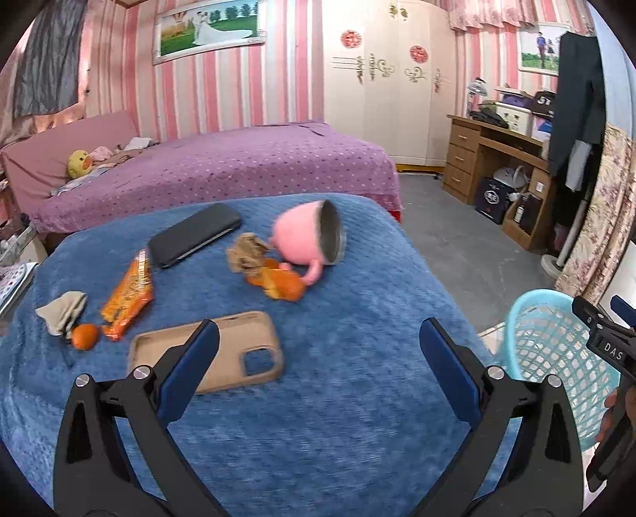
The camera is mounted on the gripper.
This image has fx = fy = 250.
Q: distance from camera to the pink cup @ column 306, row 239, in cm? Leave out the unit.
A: 26.7
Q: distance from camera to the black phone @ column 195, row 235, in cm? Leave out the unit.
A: 34.2
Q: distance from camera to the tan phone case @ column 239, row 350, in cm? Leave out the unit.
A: 20.4
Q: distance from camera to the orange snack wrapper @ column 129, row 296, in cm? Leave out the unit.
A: 22.7
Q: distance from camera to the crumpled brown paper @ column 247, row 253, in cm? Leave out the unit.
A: 25.8
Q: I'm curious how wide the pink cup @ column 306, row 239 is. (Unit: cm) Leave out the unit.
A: 9.2
